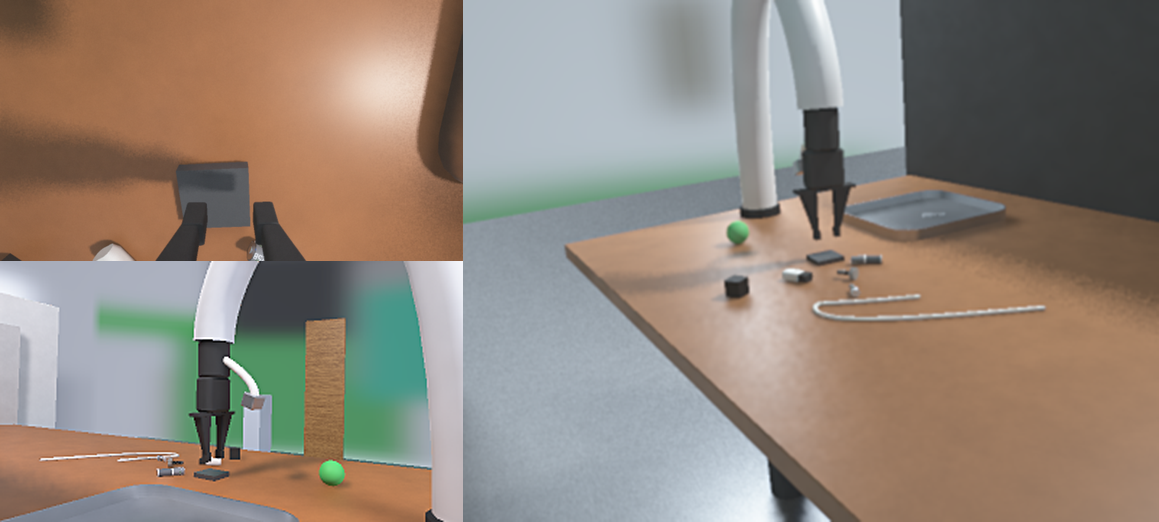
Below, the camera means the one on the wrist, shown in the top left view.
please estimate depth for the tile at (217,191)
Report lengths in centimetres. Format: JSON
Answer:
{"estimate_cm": 14.3}
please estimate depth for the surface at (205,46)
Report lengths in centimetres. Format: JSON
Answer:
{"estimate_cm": 12.1}
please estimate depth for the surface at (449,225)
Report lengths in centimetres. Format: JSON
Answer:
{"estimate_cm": 16.0}
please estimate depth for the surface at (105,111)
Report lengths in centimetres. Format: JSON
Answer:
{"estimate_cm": 13.4}
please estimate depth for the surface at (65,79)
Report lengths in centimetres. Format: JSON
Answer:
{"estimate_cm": 12.8}
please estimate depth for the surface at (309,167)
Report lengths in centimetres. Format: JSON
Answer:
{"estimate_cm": 14.5}
